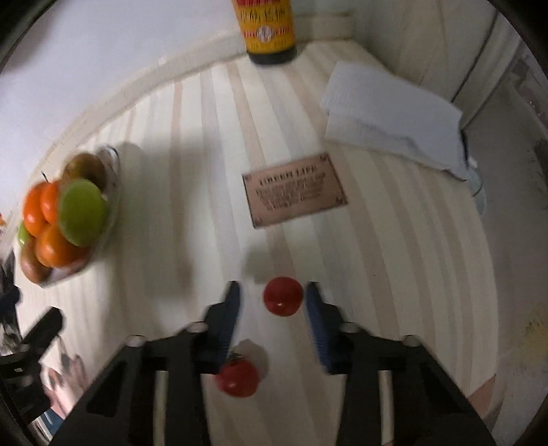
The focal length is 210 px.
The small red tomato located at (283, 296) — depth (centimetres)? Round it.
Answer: 13 centimetres
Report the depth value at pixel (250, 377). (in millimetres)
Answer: 117 millimetres
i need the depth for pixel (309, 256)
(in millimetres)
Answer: 151 millimetres
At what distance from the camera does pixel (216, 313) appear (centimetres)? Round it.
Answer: 9 centimetres
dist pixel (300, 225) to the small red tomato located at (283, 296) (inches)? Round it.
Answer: 2 inches
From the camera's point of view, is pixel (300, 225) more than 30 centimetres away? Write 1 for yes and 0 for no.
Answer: 0
